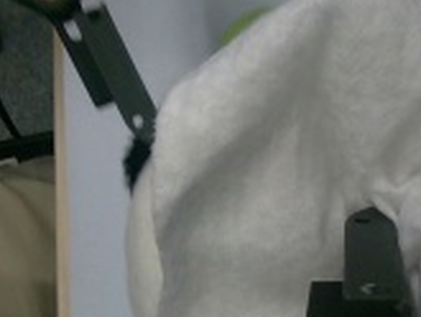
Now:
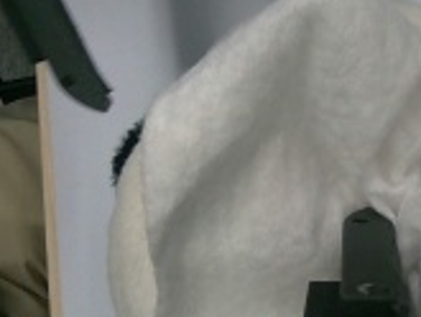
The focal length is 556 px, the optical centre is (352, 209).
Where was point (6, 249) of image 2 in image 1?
[13, 305]
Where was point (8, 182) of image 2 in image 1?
[19, 239]
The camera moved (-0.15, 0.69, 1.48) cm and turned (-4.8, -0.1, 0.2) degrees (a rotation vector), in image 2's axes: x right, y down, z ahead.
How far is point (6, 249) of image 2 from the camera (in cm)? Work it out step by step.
In image 1: (13, 305)
Lens distortion: small
With the camera's turn undone = (13, 305) rotated by (4.8, 0.1, -0.2) degrees = (18, 259)
Parallax in x = 18 - 6 = 12 px
Pixels from centre = 18 - 352 = -334 px
Depth = (focal length · move right - pixels from centre · move ahead) / parallax = (556 · (-0.15) - (-334) · 1.48) / 12 = (-83.4 - (-494.32)) / 12 = 410.92 / 12 = 34.2 cm
